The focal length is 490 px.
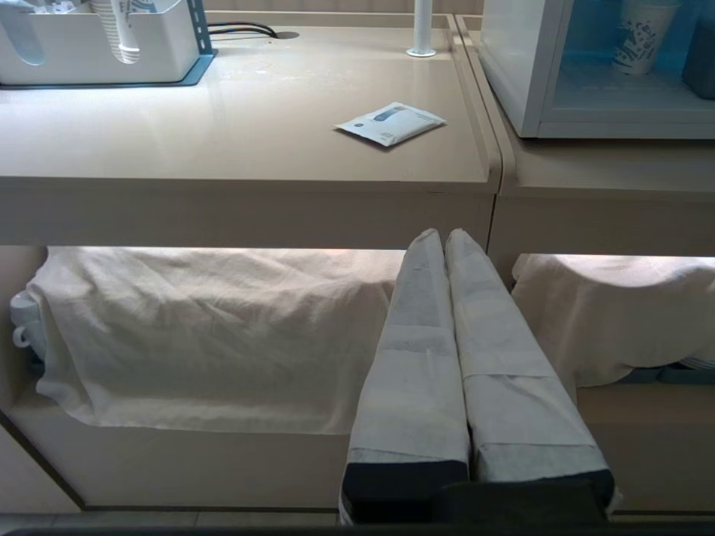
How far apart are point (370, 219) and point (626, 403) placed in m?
0.65

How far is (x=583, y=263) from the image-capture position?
2.632 ft

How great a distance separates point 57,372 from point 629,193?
98.7cm

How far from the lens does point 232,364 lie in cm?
90.5

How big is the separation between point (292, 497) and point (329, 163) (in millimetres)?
803

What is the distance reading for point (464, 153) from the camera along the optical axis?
0.60 m

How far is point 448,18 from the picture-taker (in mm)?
1046

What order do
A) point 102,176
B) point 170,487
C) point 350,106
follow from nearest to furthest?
point 102,176 → point 350,106 → point 170,487

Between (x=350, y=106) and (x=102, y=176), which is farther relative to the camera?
(x=350, y=106)

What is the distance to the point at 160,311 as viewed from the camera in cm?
89.7

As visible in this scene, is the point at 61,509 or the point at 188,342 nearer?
the point at 188,342

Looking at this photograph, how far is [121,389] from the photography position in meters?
0.94

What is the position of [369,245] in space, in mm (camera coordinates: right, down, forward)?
(15, -28, 616)

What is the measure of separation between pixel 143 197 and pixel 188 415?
1.567 feet

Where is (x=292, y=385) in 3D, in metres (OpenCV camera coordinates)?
(-0.118, 0.215, 0.902)

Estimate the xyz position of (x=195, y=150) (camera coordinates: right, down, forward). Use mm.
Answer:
(-200, -146, 629)

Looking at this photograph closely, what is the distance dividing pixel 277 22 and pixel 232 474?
3.169 ft

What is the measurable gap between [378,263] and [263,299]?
212 millimetres

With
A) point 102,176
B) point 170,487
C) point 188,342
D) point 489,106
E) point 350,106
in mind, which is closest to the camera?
point 102,176

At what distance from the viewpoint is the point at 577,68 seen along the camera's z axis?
0.68 metres

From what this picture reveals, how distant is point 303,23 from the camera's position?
3.560ft

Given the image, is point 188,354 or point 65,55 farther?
point 188,354

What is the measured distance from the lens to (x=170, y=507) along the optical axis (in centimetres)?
114.8
